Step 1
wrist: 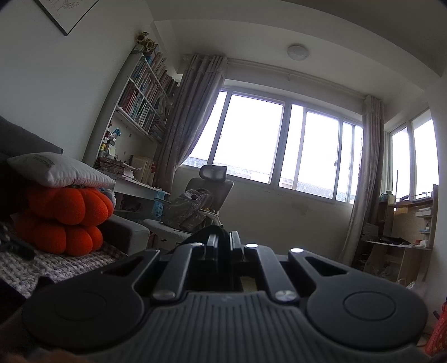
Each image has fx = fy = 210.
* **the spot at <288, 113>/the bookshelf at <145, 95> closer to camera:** the bookshelf at <145, 95>
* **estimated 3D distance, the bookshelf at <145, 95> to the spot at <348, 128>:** 2.62 m
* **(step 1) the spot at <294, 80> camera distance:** 2.43 m
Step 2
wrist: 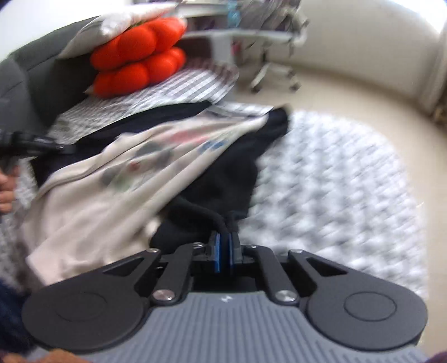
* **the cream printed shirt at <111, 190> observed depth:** 0.28 m
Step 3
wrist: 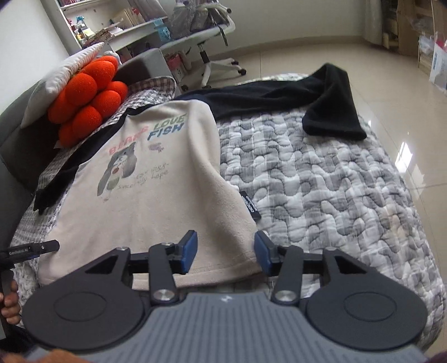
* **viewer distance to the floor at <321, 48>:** 1.57 m
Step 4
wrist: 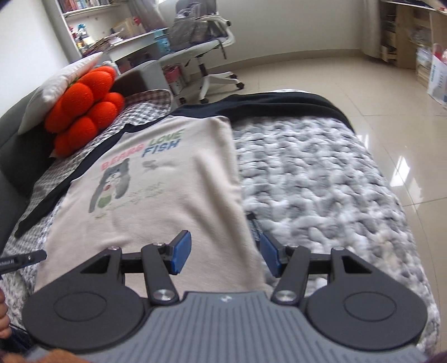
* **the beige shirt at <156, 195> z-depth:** 0.28 m
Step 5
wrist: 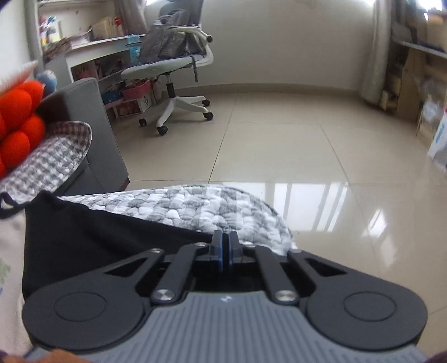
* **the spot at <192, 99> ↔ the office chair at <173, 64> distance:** 0.45 m
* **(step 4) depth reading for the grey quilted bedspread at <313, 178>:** 0.22 m
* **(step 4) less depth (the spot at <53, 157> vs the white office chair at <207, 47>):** the spot at <53, 157>
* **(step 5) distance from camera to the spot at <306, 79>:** 1.68 m
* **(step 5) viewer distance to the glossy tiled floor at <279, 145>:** 1.07 m
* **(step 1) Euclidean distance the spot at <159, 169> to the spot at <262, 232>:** 1.37 m
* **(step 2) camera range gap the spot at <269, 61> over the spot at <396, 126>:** 0.83 m
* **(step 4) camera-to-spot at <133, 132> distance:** 0.47 m
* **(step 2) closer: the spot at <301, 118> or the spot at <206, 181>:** the spot at <206, 181>
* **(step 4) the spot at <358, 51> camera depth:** 1.57 m
